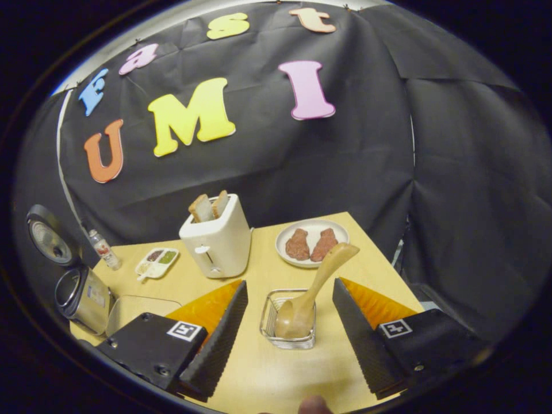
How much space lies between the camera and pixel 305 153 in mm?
661

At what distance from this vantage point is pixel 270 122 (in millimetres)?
617

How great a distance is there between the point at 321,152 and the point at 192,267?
63.6cm

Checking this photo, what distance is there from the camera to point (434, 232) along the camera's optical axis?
608 millimetres

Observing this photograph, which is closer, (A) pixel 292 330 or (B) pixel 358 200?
(A) pixel 292 330

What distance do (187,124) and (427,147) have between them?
39.10 inches

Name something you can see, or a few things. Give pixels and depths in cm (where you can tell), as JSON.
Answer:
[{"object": "chopstick holder", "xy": [290, 344], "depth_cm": 19.5}, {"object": "wooden spoon", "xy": [313, 294]}, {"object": "table", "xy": [261, 373]}]

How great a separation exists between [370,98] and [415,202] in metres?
0.583

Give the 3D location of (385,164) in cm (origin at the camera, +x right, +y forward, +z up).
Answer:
(46.9, 67.9, 21.1)

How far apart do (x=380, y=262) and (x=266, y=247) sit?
1.052 feet

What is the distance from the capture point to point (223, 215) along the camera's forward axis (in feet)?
1.401

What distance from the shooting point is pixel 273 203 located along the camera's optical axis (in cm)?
73.3

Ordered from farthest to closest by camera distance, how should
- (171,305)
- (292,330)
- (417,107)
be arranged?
1. (417,107)
2. (171,305)
3. (292,330)

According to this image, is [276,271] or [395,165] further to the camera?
[395,165]

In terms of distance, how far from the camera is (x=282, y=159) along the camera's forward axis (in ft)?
2.193

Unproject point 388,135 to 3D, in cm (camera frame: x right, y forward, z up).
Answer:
(47.2, 62.6, 34.8)

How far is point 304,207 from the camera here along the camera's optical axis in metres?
0.744

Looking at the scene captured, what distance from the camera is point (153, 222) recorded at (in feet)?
2.367
